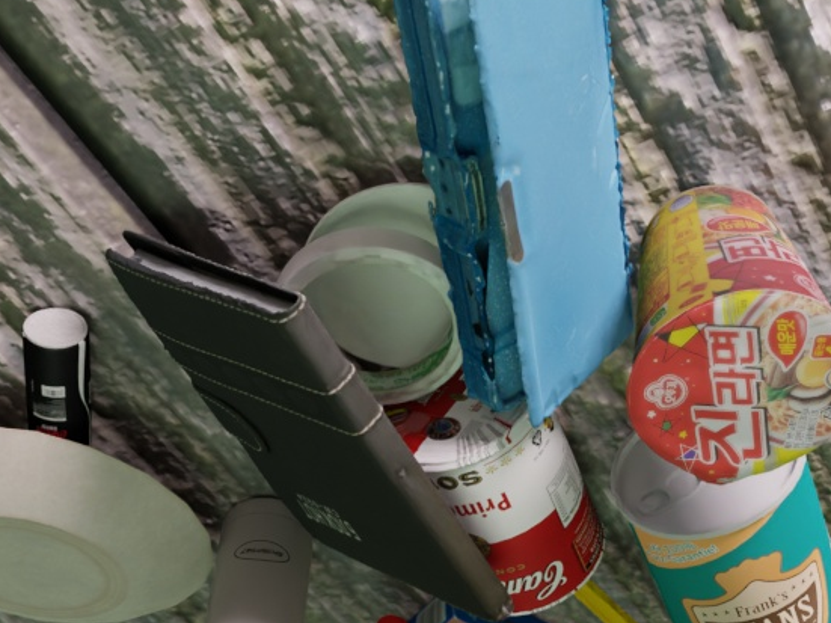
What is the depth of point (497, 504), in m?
0.67
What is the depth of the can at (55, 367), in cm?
69.9
